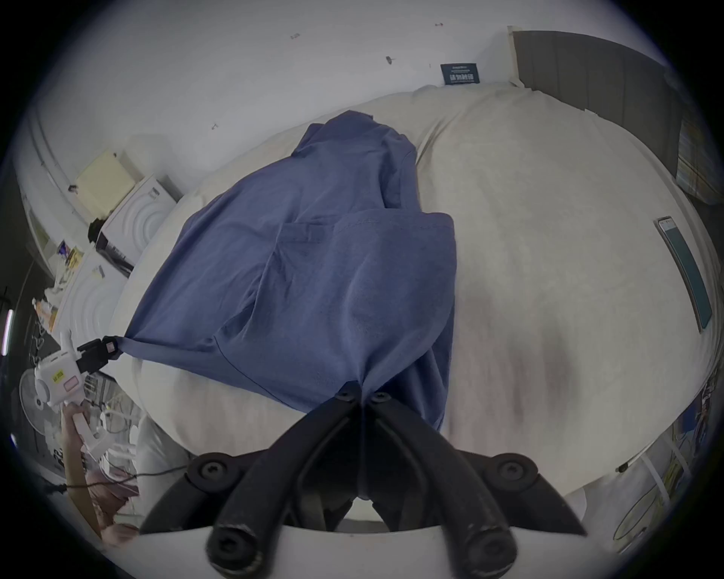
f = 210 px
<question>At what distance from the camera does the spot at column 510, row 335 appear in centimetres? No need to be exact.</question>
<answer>Depth: 12cm.</answer>
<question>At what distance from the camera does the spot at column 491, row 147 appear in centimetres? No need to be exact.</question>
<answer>Depth: 22cm.</answer>
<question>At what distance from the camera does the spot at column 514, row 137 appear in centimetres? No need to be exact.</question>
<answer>Depth: 22cm.</answer>
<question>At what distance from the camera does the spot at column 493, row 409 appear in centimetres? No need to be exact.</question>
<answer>Depth: 10cm.</answer>
